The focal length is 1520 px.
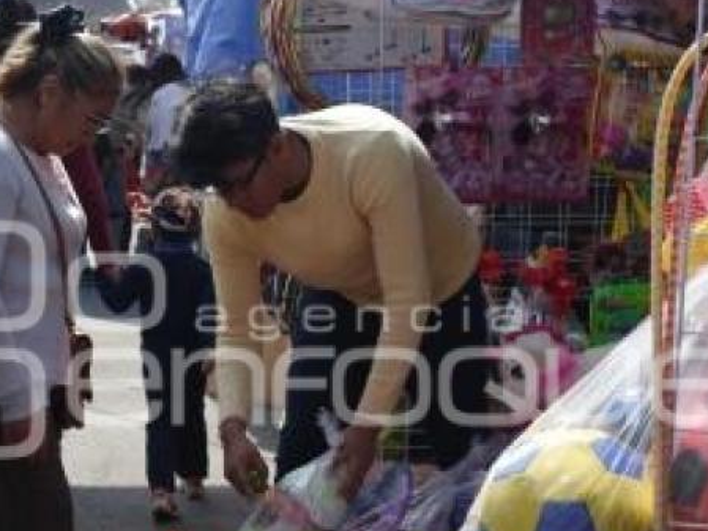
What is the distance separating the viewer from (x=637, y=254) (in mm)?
4893

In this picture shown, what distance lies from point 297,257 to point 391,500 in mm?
660

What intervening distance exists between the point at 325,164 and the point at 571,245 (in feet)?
5.93

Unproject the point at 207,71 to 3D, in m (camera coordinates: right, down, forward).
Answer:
(-0.83, -1.09, 8.56)

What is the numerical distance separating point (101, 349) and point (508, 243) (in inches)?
181

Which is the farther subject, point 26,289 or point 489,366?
point 489,366

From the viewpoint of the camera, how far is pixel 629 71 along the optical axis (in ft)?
16.0

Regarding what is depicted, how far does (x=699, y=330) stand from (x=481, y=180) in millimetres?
2507

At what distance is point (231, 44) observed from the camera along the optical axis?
8.52 m

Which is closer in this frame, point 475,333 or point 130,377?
point 475,333

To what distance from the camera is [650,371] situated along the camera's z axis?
2410 mm

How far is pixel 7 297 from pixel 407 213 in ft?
3.03

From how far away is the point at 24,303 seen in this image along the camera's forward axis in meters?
3.38

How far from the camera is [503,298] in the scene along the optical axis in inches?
194

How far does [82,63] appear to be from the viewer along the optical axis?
335cm

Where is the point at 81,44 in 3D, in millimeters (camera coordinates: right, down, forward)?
(-607, -493, 3371)

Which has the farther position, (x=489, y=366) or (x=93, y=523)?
(x=93, y=523)

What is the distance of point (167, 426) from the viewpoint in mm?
5628

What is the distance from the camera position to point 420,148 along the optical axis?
362cm

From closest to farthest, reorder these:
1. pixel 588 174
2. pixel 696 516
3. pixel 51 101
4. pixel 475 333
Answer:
1. pixel 696 516
2. pixel 51 101
3. pixel 475 333
4. pixel 588 174

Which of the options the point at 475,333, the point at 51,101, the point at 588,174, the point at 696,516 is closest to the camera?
the point at 696,516

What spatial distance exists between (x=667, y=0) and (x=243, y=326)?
6.68 ft

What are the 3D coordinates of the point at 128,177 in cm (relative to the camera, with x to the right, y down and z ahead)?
(-183, -72, 1225)
